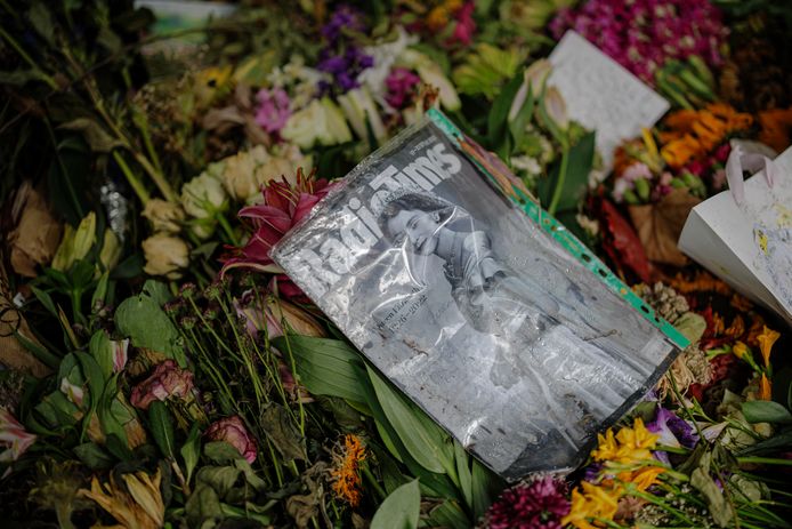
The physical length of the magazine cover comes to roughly 25.1 cm.
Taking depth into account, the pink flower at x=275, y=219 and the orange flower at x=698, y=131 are 47.7 cm apart.
